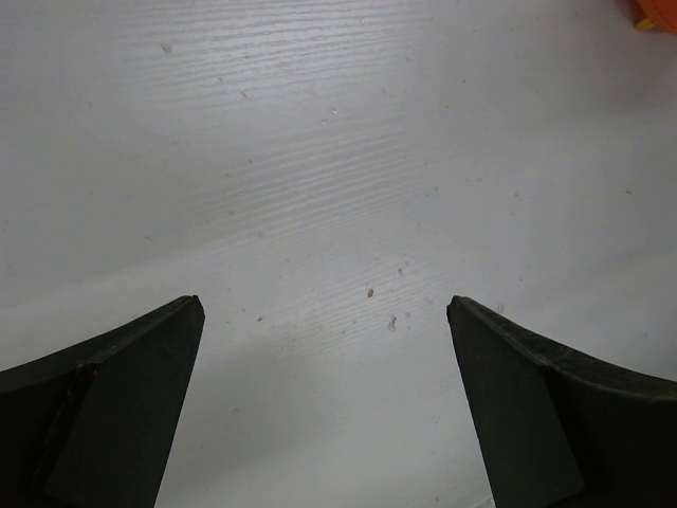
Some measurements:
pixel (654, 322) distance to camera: 0.376 meters
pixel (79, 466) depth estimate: 0.081 meters
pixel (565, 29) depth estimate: 0.283 meters
